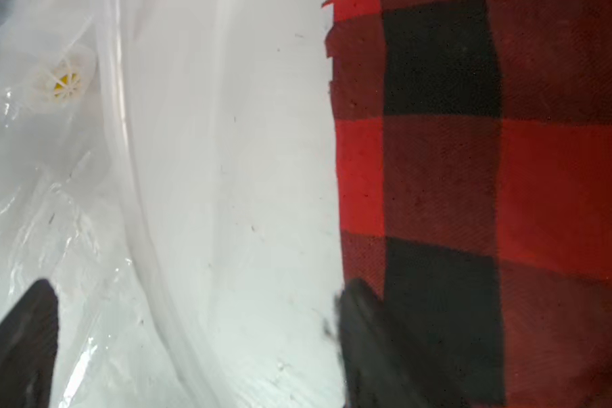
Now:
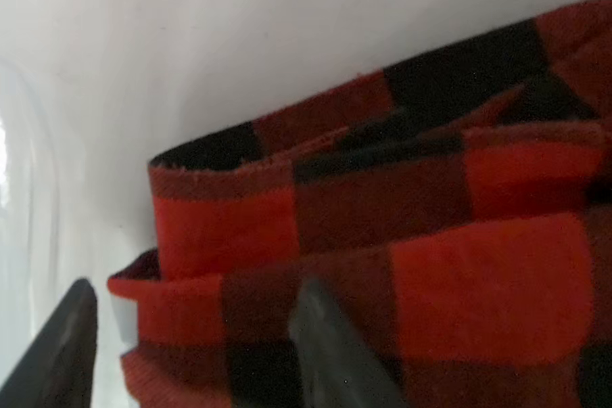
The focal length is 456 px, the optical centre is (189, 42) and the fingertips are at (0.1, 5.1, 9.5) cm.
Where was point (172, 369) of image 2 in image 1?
[351, 31]
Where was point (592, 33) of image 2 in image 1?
out of view
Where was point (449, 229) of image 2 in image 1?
out of view
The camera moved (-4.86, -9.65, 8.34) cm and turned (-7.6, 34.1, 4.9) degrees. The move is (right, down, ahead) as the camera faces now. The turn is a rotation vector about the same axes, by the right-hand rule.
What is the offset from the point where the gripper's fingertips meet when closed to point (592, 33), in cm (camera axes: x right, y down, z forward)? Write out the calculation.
Match in image 1: out of view, so can't triangulate
Estimated depth ≈ 11.9 cm
Right of the camera = (x - centre x) × depth / focal length = (592 - 189) × 11.9 / 456 = 10.5 cm
Down from the camera = (y - centre y) × depth / focal length = (33 - 42) × 11.9 / 456 = -0.2 cm
From the fingertips = (right, down, depth) - fingertips = (10.5, -0.2, 11.9) - (0.1, 5.1, 9.5) = (10.4, -5.3, 2.4) cm
Would closing now pinch that exact spot? no
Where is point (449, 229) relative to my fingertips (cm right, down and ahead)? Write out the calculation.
Match in image 1: out of view, so can't triangulate
Estimated depth ≈ 9.8 cm
Right of the camera ≈ 5.6 cm
Down from the camera ≈ 3.8 cm
From the fingertips = (right, down, depth) - fingertips = (5.6, 3.8, 9.8) - (0.1, 5.1, 9.5) = (5.5, -1.3, 0.3) cm
Would closing now pinch that exact spot? no
